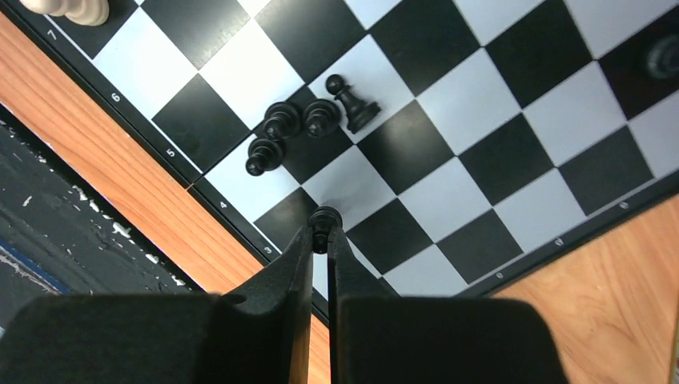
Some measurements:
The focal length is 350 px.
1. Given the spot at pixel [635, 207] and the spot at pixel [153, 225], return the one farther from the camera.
The farther one is the spot at pixel [153, 225].
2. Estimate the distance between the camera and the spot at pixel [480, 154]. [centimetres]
The depth is 14.9 cm.
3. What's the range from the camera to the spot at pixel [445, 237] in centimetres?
The camera is 16.6 cm from the spot at pixel [445, 237].
